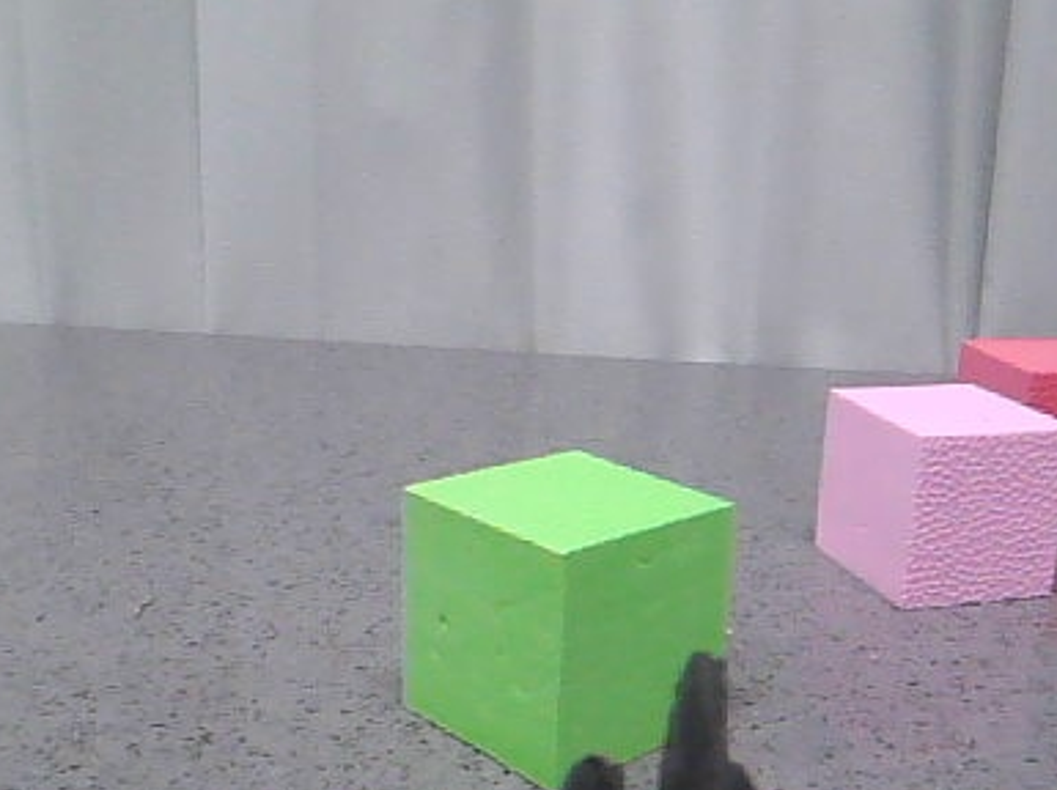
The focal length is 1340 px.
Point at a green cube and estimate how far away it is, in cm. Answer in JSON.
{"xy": [569, 571], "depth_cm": 30.2}
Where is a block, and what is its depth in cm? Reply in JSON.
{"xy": [940, 503], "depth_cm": 43.3}
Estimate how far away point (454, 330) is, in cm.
78.5
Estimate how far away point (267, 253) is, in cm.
76.5
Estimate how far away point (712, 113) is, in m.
0.748
